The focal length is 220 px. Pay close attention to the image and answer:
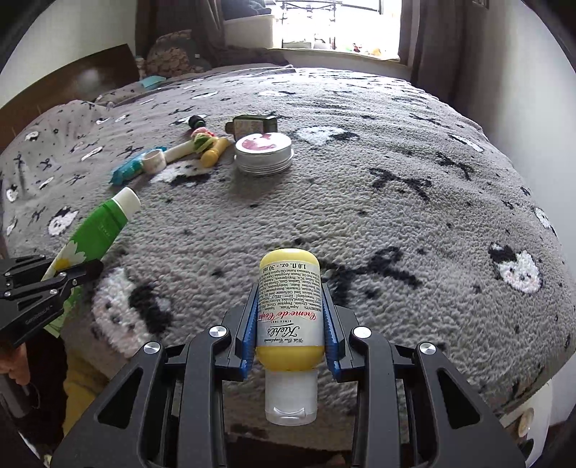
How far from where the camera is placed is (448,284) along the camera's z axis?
136 millimetres

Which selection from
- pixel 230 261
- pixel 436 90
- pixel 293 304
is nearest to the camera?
pixel 293 304

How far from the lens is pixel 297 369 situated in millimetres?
79

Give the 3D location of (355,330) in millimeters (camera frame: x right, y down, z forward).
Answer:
(26, 36, 77)

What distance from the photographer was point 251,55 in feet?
3.872

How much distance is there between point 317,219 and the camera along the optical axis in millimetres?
187

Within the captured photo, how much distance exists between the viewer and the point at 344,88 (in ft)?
1.777

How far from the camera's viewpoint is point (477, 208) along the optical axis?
0.195 meters

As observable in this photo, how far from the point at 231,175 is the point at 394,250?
7.41 inches

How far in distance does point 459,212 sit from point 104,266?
14.79 inches

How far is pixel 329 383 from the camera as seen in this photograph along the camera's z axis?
10.6 centimetres

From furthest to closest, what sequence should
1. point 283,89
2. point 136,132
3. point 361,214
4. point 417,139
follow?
point 283,89 → point 136,132 → point 417,139 → point 361,214

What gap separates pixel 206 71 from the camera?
117.9cm

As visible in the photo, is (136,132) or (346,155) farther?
(136,132)

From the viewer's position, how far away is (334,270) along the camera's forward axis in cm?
15.0

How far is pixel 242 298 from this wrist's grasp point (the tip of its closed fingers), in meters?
0.033

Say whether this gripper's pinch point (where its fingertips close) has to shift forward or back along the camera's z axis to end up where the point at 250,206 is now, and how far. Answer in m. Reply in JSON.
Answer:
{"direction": "forward", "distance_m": 0.076}

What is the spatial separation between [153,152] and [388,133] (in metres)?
0.378

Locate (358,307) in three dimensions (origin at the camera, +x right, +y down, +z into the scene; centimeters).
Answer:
(4.5, 4.6, 13.2)

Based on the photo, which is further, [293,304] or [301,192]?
[301,192]

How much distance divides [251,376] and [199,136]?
0.281m

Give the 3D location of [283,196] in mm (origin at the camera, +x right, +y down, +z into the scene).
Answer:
(-3, -39, 211)

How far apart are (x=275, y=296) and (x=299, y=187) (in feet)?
0.483

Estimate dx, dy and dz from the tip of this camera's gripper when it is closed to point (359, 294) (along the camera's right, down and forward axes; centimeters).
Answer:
(4.7, 0.2, 0.8)

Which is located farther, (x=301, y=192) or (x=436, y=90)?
(x=436, y=90)

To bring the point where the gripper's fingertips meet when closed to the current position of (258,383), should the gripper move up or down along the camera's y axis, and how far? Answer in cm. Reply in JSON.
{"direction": "down", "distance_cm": 5.1}

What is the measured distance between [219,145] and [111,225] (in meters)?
0.177
